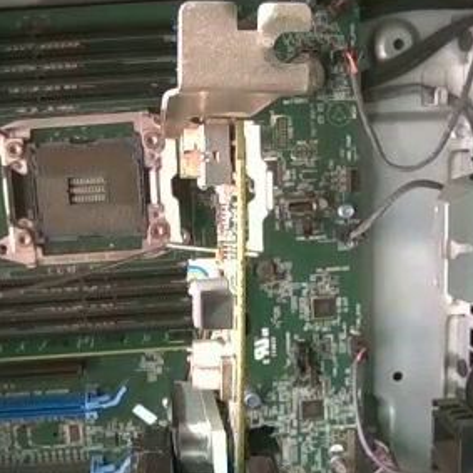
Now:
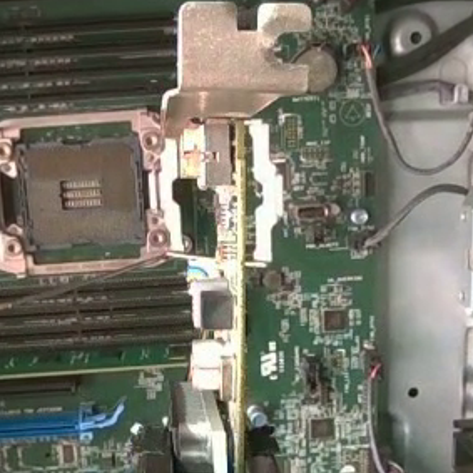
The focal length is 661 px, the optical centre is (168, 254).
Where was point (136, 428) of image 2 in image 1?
[137, 411]
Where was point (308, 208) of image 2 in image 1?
[298, 202]
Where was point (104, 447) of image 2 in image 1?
[108, 426]
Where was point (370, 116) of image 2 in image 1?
[355, 117]
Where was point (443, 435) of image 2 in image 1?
[424, 414]
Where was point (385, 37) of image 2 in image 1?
[369, 44]
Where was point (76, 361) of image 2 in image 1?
[82, 345]
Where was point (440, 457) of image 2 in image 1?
[421, 434]
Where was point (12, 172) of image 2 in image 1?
[23, 170]
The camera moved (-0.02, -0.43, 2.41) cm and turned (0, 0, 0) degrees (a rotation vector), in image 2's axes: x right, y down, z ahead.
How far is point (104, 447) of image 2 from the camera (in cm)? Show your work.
In image 1: (108, 426)
Lens distortion: small
Corrected for the turn = (108, 426) rotated by (0, 0, 0) degrees = (108, 426)
Shift in y = 426 - 447 = -21 px
Pixels from centre = 426 - 254 = 172 px
Depth = (focal length · move down - pixels from centre · move ahead) / shift = (661 · (-0.43) - 172 · 2.41) / (-21) = (-284.23 - 414.52) / (-21) = -698.75 / (-21) = 33.3 cm
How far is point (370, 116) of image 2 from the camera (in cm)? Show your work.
In image 1: (355, 117)
Lens distortion: small
Corrected for the turn = (355, 117) rotated by (0, 0, 0) degrees = (355, 117)
Shift in x = 355 - 370 = -15 px
Pixels from centre = 355 - 168 = 187 px
Depth = (focal length · move right - pixels from centre · move ahead) / shift = (661 · (-0.02) - 187 · 2.41) / (-15) = (-13.22 - 450.67) / (-15) = -463.89 / (-15) = 30.9 cm
